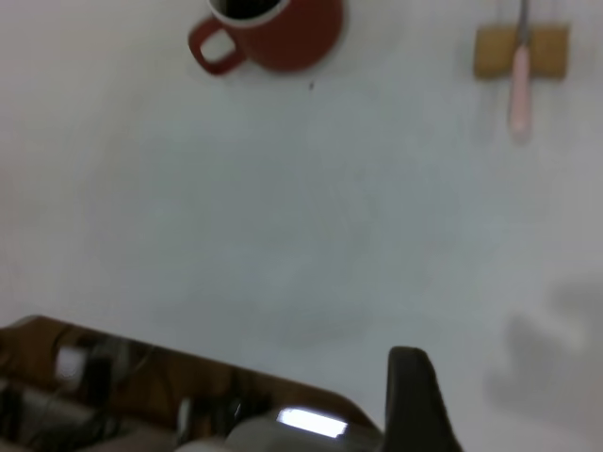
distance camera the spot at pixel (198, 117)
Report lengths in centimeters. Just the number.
52.0
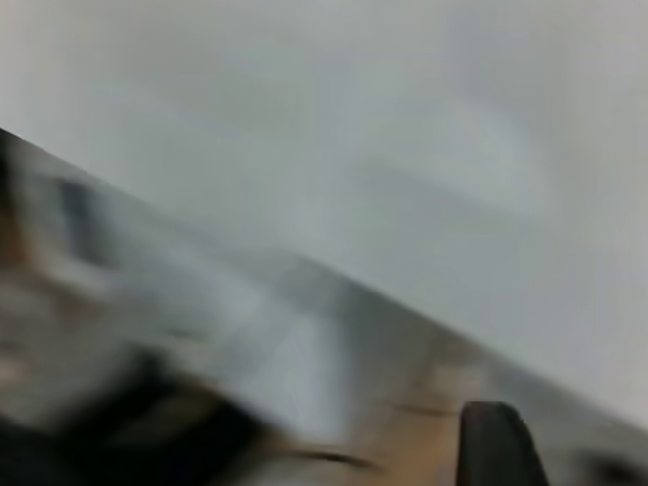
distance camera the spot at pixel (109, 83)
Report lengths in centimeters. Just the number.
53.9
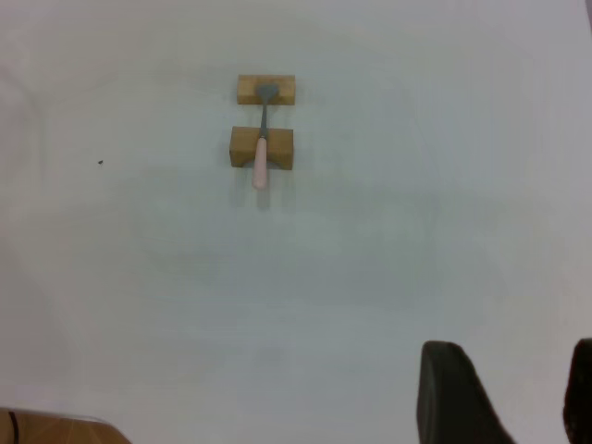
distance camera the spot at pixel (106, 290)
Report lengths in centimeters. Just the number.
49.9
